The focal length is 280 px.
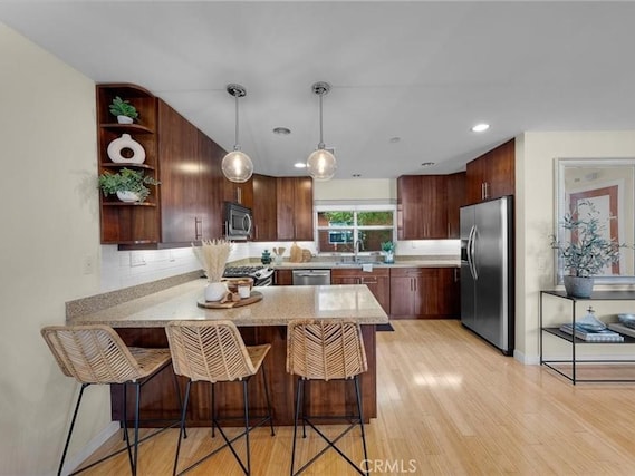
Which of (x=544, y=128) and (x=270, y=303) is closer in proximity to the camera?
(x=270, y=303)

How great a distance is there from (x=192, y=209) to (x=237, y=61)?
4.32ft

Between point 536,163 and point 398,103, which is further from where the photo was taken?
point 536,163

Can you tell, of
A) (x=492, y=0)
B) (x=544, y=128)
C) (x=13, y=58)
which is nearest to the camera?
(x=492, y=0)

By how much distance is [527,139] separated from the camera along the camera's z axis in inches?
106

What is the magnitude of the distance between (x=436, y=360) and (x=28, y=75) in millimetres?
3751

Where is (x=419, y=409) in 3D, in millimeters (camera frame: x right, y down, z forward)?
(786, 1317, 2081)

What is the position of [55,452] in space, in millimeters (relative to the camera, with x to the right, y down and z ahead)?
(-1439, 1183, 1616)

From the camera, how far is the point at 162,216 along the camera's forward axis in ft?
6.74

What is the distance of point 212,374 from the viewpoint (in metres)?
1.49

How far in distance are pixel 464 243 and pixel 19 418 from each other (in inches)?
167

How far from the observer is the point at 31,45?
1539mm

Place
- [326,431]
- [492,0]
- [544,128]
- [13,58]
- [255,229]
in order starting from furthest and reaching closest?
[255,229], [544,128], [326,431], [13,58], [492,0]

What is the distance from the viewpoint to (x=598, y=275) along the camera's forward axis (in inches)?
104

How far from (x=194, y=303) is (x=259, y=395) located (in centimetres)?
80

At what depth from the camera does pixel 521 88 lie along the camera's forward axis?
6.08 ft

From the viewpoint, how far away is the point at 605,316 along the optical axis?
8.77 feet

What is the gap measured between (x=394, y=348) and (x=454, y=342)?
0.78 m

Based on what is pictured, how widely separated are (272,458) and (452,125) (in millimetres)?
2926

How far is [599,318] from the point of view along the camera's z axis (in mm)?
2679

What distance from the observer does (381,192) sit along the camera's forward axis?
496cm

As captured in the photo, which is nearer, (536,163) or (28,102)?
(28,102)

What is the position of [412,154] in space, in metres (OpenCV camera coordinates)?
(1.21, -1.06, 3.43)
